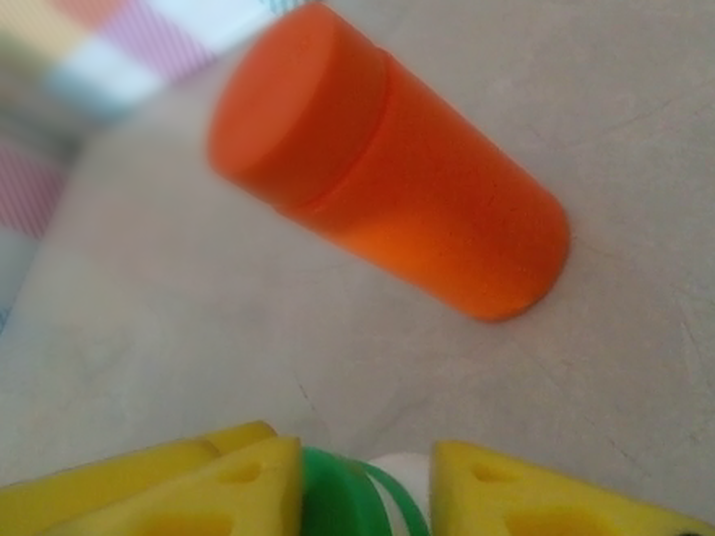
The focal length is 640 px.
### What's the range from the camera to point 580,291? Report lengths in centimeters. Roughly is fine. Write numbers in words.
Twenty centimetres

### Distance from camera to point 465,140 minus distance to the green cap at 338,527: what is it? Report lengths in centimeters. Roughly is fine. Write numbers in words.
Nine centimetres

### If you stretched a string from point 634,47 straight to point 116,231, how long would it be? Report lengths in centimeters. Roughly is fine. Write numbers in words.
Forty-three centimetres

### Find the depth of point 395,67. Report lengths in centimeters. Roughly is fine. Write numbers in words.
Sixteen centimetres

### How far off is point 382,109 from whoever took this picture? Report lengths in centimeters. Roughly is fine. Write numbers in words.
Fifteen centimetres

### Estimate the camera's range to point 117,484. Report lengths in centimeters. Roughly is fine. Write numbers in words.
Nine centimetres

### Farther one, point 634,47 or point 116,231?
Point 116,231

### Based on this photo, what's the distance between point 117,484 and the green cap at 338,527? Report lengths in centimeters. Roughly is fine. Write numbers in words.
Three centimetres

